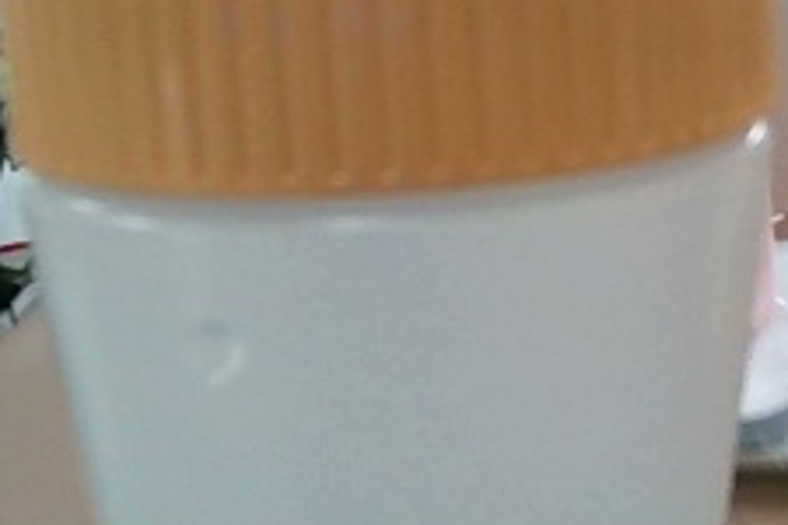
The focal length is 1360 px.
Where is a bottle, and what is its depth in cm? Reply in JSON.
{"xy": [390, 57], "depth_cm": 7.2}
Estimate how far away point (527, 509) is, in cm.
8.1
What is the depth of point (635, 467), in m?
0.08
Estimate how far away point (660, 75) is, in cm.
7.9
